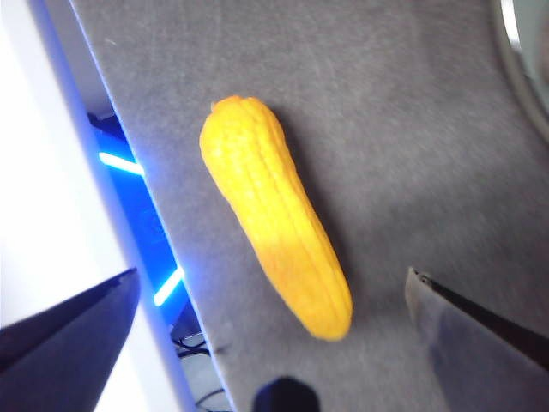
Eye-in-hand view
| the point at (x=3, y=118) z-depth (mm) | 228 |
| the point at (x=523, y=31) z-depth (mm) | 204 |
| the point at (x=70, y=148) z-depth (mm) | 228 |
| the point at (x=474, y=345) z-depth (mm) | 95 |
